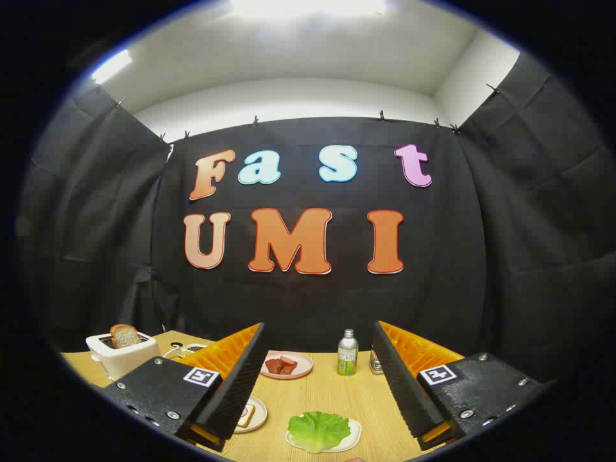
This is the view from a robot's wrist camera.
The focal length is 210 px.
1. Give me the depth of the table at (348, 394).
About 37.6 centimetres.
2. Estimate the distance from the camera to pixel (240, 176).
About 106.3 centimetres.
3. Range to the pink plate at (303, 366)?
About 56.4 centimetres.
4. At what distance from the camera does the bottle at (347, 353) appear?
About 48.3 centimetres.
